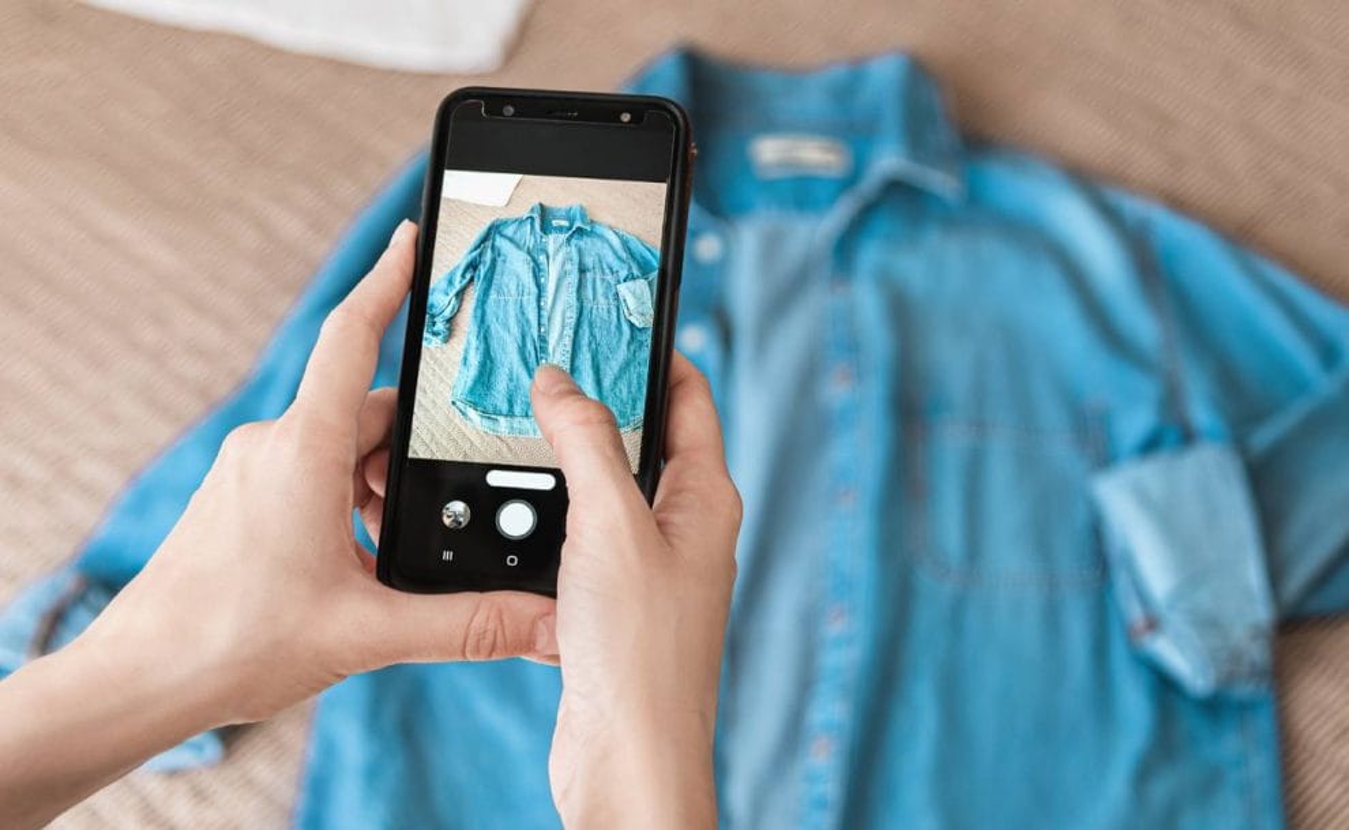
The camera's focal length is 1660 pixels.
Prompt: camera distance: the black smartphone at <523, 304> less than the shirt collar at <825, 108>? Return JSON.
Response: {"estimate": true}

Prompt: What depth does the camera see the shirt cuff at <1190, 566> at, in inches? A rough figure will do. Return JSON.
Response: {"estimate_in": 27}

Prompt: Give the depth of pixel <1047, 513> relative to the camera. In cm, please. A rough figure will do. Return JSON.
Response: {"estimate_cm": 73}

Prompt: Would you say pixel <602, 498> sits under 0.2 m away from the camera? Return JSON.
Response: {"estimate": false}

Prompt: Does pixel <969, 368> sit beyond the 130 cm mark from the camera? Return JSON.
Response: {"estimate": false}

